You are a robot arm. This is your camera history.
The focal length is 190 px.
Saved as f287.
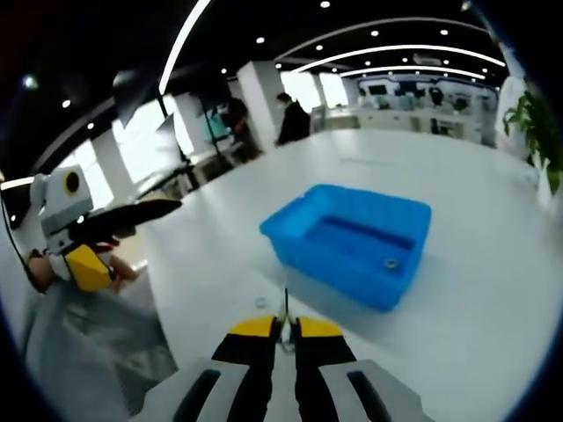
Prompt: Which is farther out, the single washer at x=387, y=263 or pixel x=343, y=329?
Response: the single washer at x=387, y=263

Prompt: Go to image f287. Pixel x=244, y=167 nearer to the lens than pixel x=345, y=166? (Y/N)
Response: N

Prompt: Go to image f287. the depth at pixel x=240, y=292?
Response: Close to 210 mm.

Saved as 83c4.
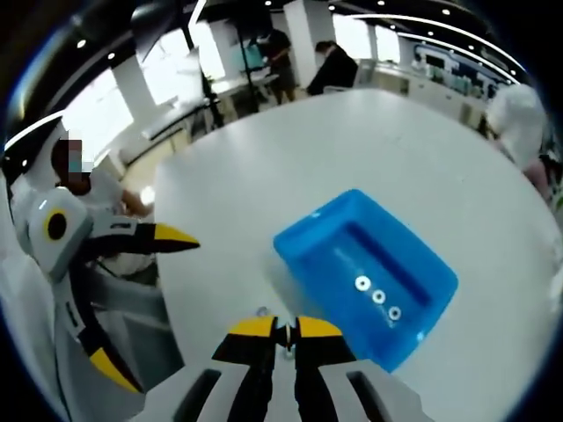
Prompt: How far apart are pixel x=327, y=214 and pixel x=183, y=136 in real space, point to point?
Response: My estimate is 3600 mm.

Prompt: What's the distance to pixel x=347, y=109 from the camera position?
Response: 532 mm, roughly.

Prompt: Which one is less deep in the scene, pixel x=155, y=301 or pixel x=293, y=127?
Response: Pixel x=155, y=301, by the look of it.

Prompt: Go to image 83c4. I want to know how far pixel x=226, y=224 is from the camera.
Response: The depth is 287 mm.

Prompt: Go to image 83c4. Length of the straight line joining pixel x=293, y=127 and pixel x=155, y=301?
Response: 524 mm or so.

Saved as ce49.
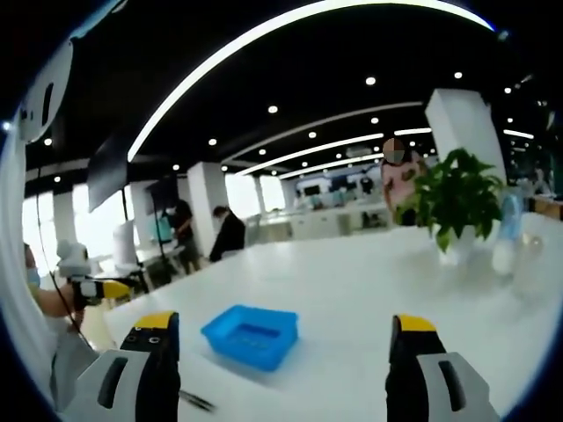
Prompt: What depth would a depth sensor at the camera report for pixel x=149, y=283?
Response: Estimated at 2186 mm.

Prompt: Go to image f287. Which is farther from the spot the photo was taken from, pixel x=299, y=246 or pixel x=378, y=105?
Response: Pixel x=378, y=105 is the farther one.

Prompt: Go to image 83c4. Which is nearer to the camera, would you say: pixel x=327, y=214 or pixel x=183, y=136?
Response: Pixel x=327, y=214 is closer.

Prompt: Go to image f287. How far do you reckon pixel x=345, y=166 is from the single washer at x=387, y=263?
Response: My estimate is 351 mm.

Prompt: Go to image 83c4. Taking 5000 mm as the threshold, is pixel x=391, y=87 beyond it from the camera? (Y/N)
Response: N

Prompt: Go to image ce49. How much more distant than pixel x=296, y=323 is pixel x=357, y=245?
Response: About 563 mm further away.

